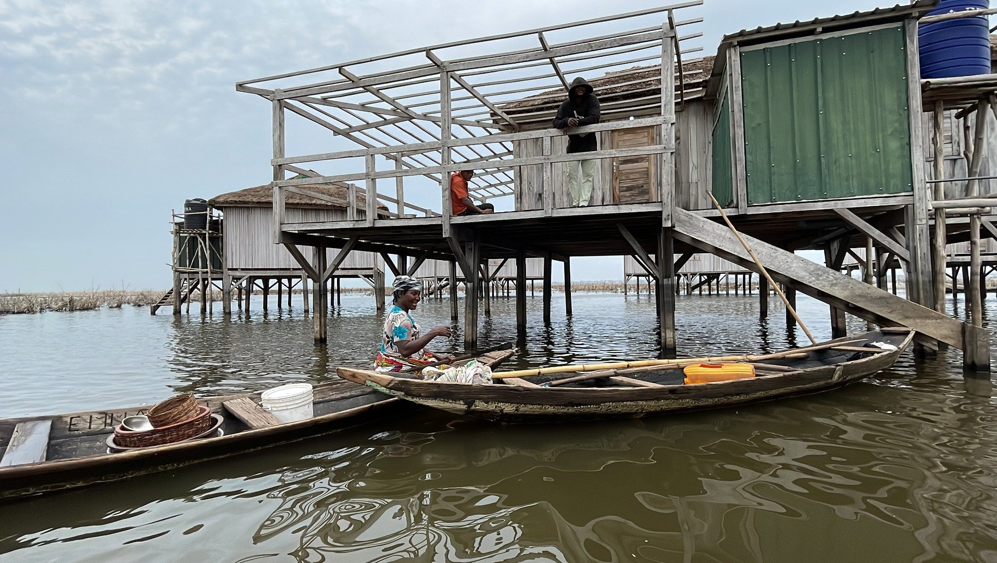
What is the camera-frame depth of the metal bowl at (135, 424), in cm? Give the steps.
Opposite edges: (121, 423), (151, 423)
True size across the view ≈ 24.4 cm
Size in the image = 151 − 121 = 30 px
Focal length ≈ 490 px
Distance from the camera = focal length × true size / size in the image = 490 × 24.4 / 30 = 398.5 cm
